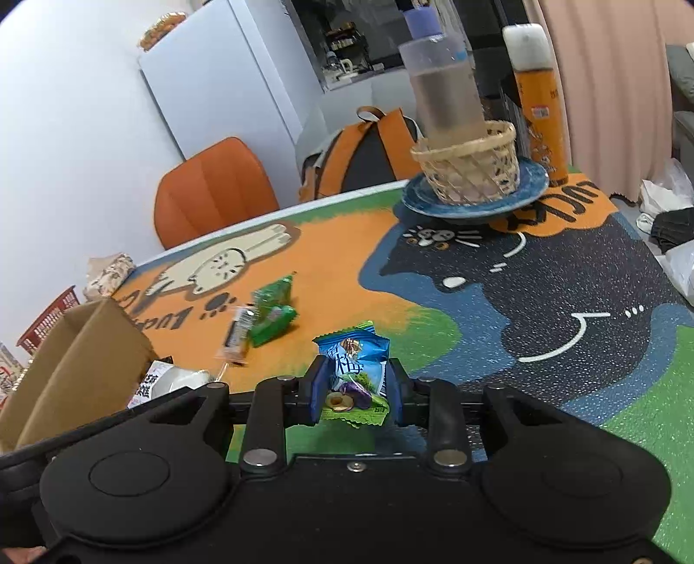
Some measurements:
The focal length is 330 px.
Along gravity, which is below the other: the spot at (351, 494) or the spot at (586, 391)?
The spot at (586, 391) is lower.
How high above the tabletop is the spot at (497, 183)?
Its height is 4.0 centimetres.
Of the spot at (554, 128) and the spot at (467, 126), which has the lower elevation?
It's the spot at (554, 128).
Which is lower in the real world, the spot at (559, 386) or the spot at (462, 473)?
It's the spot at (559, 386).
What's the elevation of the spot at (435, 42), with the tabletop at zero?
Its height is 18.2 centimetres.
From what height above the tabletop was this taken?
The camera is at 16.9 centimetres.
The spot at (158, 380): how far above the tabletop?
It's 6.5 centimetres up.
